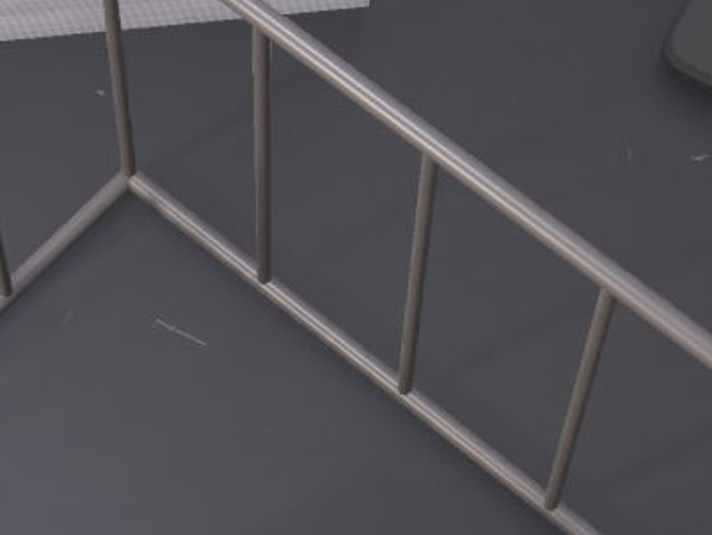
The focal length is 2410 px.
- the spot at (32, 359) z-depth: 60 centimeters
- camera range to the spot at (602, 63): 65 centimeters
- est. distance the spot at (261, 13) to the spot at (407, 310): 9 centimeters
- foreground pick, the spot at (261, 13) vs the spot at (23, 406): The spot at (261, 13)
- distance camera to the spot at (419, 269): 53 centimeters
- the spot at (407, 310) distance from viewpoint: 55 centimeters
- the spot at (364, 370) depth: 60 centimeters
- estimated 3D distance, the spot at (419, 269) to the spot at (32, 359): 12 centimeters
